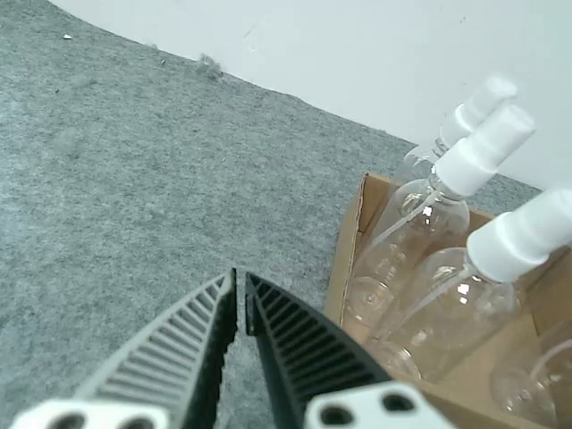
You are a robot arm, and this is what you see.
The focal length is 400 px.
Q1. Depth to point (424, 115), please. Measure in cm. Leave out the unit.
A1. 49.7

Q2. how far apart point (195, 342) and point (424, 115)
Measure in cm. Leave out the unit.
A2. 47.0

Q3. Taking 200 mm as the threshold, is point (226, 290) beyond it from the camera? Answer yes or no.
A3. No.

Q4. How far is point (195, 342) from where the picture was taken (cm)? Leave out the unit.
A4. 9.8

